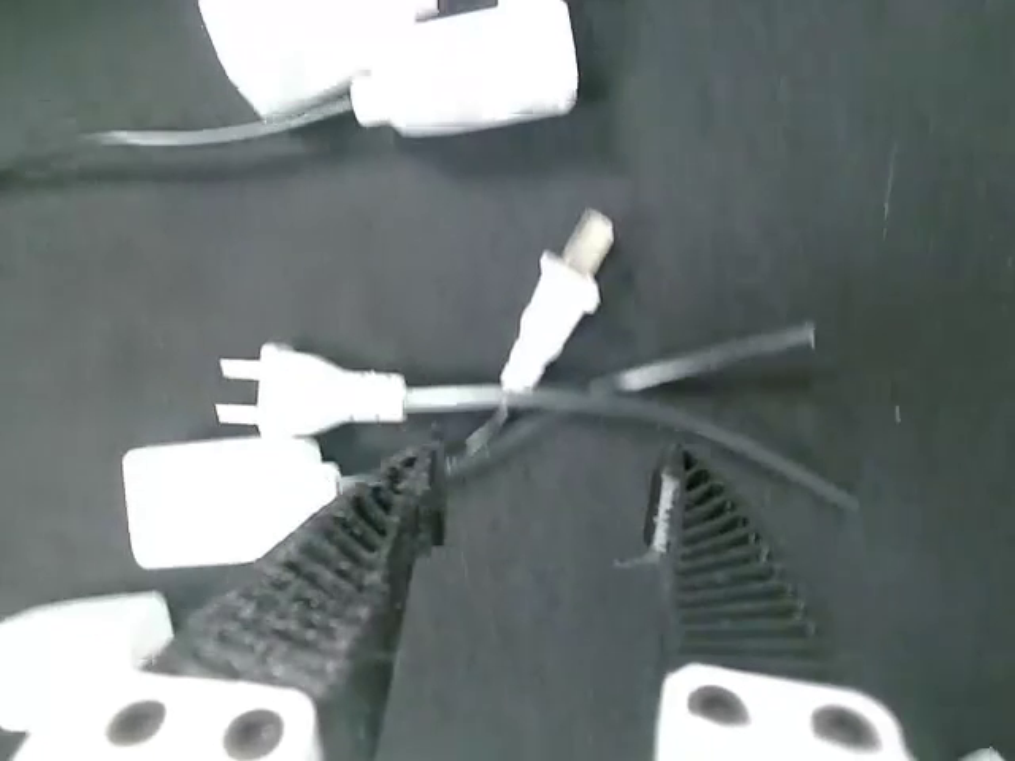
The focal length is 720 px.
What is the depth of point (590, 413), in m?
0.199
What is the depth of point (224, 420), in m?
0.209
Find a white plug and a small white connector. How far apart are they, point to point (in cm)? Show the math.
White plug: at (310, 393), depth: about 19.2 cm
Small white connector: at (557, 294), depth: about 18.3 cm
Gap across the image: about 7.0 cm
Depth gap = 19.2 - 18.3 = 0.9 cm
Total distance = sqrt(gap across the image^2 + depth gap^2) = sqrt(7.0^2 + 0.9^2) = 7.1 cm
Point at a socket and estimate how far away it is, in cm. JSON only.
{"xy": [222, 501], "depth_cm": 18.9}
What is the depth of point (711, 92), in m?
0.193
